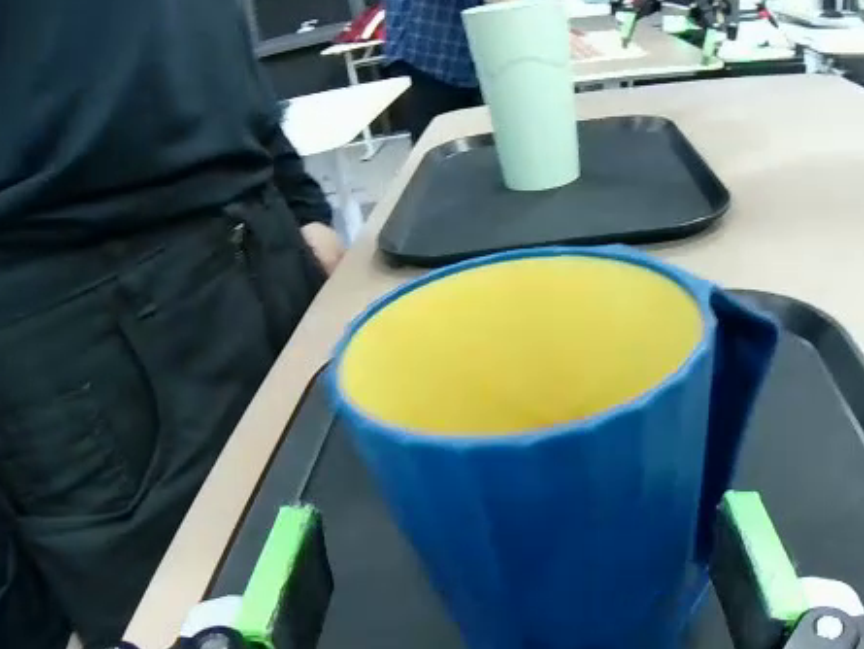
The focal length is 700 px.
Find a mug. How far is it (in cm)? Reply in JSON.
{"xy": [540, 469], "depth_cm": 10.8}
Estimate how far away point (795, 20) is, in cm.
220.4
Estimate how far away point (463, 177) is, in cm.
62.8
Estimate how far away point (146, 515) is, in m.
0.318
